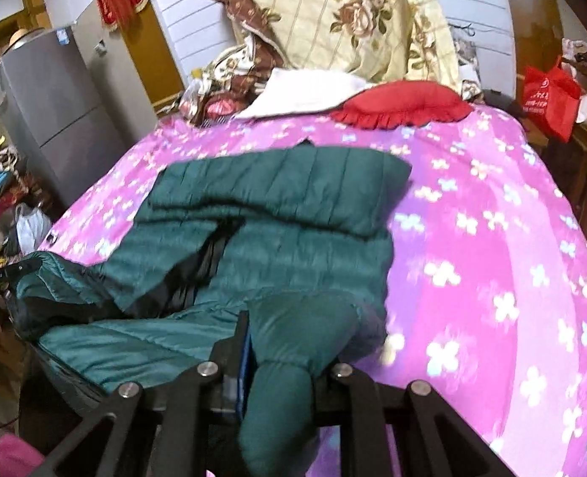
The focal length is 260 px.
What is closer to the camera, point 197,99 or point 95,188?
point 95,188

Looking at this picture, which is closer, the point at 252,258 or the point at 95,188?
the point at 252,258

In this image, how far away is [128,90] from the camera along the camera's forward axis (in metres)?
1.36

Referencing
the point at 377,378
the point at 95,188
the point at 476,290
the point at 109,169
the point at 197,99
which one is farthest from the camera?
the point at 109,169

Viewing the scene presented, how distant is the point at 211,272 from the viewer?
0.30m

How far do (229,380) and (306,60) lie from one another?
1206 mm

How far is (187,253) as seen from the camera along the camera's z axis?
0.34 meters

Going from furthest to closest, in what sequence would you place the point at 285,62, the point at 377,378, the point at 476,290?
the point at 285,62, the point at 476,290, the point at 377,378

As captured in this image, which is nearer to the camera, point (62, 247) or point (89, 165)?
point (62, 247)

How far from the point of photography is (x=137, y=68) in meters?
1.19

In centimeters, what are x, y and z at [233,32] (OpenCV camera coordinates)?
(-27.2, -106.2, 98.2)

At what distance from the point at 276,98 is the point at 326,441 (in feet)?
2.88

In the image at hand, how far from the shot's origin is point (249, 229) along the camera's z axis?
35.2cm

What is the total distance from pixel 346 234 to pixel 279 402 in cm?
25.6

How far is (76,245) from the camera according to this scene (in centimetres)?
51.1

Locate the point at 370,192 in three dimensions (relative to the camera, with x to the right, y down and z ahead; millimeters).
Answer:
(96, -57, 309)

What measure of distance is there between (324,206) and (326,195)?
19mm

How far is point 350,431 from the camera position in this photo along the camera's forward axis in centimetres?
5.2

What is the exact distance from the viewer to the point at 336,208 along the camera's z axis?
0.984ft

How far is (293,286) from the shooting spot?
0.864 ft

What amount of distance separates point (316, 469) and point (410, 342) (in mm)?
148

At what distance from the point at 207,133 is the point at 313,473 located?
97.0cm

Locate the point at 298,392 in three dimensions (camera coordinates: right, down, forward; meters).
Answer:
(0.002, 0.046, 0.068)
